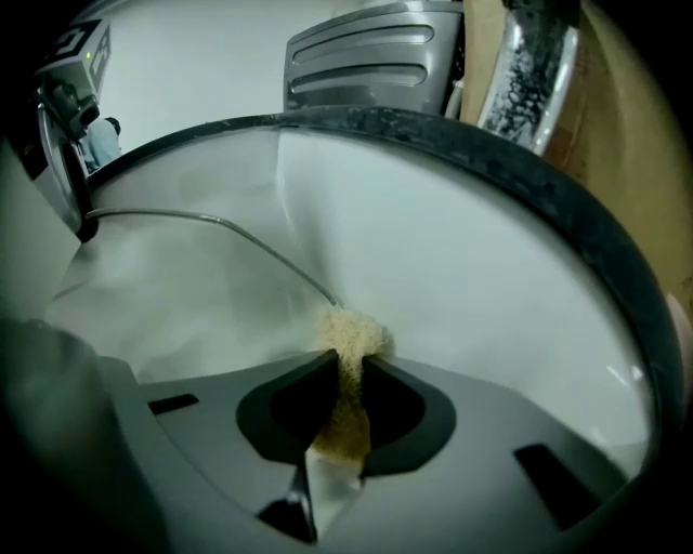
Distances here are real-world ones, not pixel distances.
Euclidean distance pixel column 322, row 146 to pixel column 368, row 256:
90 mm
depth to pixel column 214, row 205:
143 mm
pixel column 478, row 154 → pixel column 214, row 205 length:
221 mm
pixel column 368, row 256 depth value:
103 mm
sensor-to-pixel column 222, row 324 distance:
121 mm
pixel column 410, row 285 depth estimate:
84 mm
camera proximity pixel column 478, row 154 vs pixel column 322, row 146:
pixel column 478, row 154
